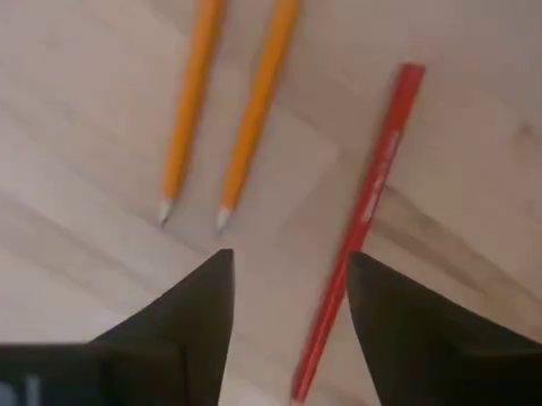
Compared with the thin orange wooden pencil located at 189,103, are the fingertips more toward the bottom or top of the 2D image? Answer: bottom
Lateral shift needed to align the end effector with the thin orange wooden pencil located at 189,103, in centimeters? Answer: left: 3.5 centimeters
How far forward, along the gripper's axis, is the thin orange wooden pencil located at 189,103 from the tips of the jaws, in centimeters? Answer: around 3.2 centimeters
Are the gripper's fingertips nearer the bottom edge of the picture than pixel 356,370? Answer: no
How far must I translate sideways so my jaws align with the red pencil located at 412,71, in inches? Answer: right: 1.5 inches
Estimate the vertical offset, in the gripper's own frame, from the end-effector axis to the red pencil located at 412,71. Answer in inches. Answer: up: 2.1 inches
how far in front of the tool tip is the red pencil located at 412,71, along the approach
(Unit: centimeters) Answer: around 3.1 centimeters
